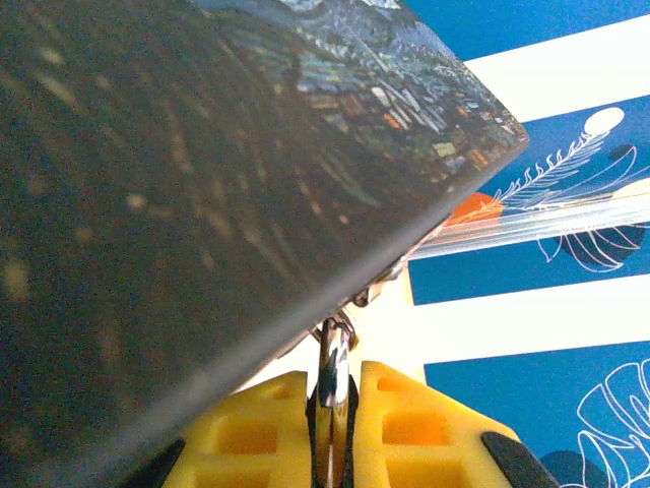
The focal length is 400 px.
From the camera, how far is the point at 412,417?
2.78 inches

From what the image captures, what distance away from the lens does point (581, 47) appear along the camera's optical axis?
0.46 m

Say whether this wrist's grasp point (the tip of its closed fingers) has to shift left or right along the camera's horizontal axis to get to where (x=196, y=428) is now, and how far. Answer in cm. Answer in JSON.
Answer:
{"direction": "left", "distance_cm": 2.3}

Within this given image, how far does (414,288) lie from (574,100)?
0.41m

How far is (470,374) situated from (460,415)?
69.5cm

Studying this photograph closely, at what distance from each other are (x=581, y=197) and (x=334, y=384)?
0.82 metres

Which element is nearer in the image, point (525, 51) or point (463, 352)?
point (525, 51)

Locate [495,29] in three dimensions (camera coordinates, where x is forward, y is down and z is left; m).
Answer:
(0.440, -0.237, -0.189)

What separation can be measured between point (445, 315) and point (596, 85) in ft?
1.43

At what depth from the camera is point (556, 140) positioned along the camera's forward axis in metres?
0.60

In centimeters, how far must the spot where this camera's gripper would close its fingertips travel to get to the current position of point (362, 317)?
70.8

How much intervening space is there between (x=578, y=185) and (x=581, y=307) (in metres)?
0.21

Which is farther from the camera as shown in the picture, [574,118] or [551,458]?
[551,458]

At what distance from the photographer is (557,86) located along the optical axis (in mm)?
512

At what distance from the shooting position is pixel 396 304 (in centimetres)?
78.6

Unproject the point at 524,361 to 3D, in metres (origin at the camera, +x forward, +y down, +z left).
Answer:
(0.682, 0.203, -0.342)

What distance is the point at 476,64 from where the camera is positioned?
0.48 metres

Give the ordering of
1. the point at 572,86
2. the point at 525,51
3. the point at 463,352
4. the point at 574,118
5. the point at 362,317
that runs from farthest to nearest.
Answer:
the point at 362,317
the point at 463,352
the point at 574,118
the point at 572,86
the point at 525,51

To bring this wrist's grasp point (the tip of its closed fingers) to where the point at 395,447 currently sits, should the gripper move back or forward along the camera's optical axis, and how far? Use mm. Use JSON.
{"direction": "back", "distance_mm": 33}

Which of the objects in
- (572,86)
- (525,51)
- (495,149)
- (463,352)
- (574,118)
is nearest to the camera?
(495,149)

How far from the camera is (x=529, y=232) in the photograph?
769 mm

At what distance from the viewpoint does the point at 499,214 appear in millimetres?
764

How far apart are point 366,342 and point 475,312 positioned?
8.34 inches

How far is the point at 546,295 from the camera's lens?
2.375ft

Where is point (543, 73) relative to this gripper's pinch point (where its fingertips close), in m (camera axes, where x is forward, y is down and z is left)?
(0.400, -0.247, -0.271)

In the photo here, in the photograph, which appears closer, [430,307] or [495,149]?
[495,149]

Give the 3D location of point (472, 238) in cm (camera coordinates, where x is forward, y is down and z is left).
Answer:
(79.1, -1.0, -29.2)
